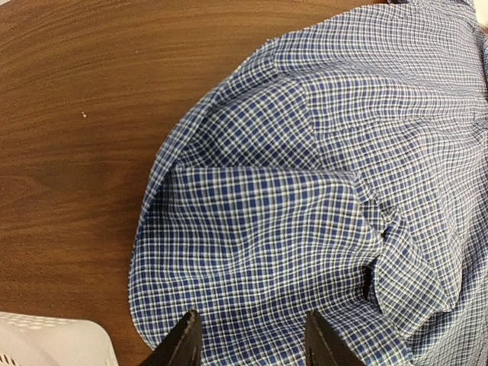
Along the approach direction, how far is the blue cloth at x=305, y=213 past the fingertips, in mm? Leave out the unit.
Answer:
71
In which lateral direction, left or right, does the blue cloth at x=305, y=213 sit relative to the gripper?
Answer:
right
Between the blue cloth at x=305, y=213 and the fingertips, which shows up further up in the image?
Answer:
the blue cloth at x=305, y=213
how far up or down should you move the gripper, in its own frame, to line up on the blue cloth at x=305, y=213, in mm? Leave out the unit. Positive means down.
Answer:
-11
